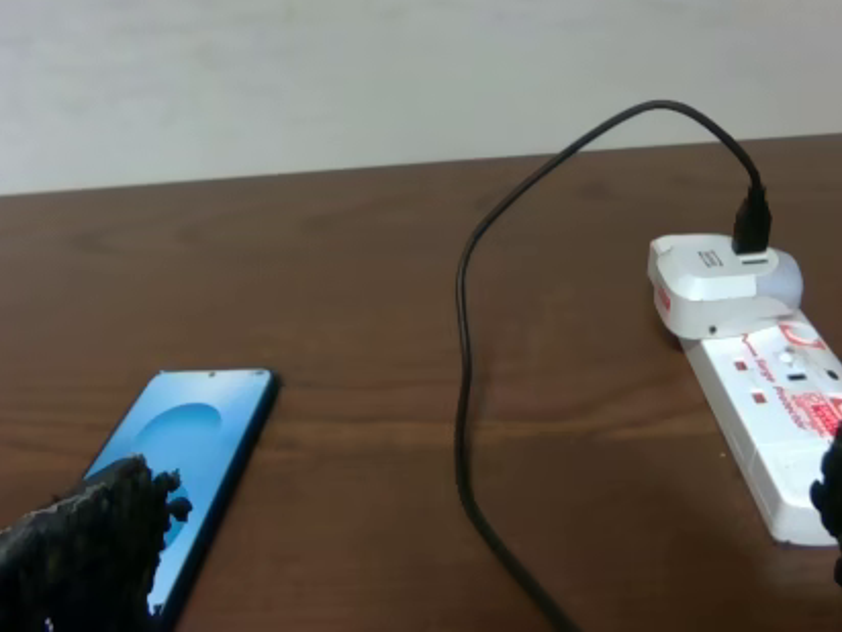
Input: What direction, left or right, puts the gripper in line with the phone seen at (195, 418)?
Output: Left for the phone seen at (195, 418).
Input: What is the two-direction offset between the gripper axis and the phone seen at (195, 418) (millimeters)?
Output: The gripper should go 142 millimeters left and 144 millimeters down.
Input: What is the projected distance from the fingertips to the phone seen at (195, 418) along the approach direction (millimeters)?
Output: Roughly 204 millimeters ahead of the tips.
